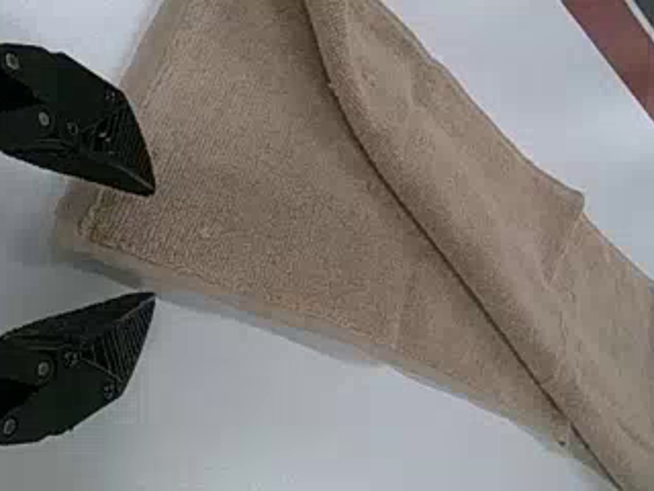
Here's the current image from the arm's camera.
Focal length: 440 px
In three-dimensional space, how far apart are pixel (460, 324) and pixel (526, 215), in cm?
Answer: The straight-line distance between pixel (460, 324) and pixel (526, 215) is 11.8 centimetres.
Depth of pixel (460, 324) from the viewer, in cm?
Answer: The distance from the camera to pixel (460, 324) is 31.1 centimetres.
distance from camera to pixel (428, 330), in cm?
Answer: Pixel (428, 330) sits 29.4 centimetres from the camera.
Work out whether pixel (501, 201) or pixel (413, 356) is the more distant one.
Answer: Of pixel (501, 201) and pixel (413, 356), the one farther from the camera is pixel (501, 201).
